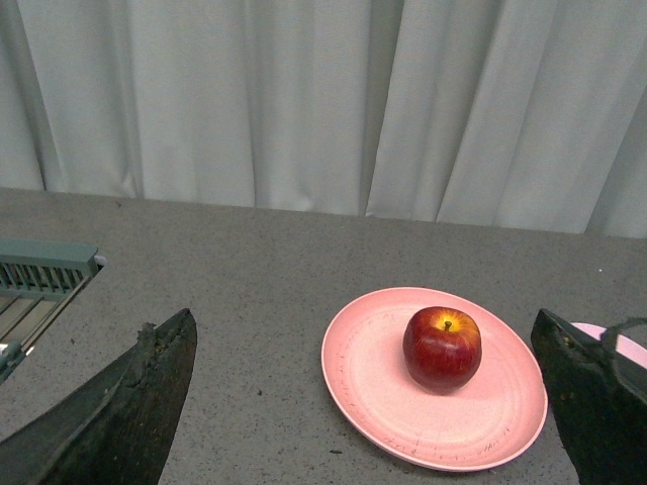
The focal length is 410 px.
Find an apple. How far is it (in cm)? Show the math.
Pixel: (442, 349)
Endpoints: (442, 306), (442, 393)
Span in pixels = 393 - 306 = 87 px
True span ≈ 8.5 cm
Depth = focal length · true span / span in pixels = 410 · 8.5 / 87 = 40.1 cm
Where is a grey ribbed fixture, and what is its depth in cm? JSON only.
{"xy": [40, 267], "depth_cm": 60.1}
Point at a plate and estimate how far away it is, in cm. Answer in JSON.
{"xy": [374, 388], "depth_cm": 41.4}
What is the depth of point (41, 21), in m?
0.599
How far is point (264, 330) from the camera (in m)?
0.487
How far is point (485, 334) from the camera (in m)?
0.474
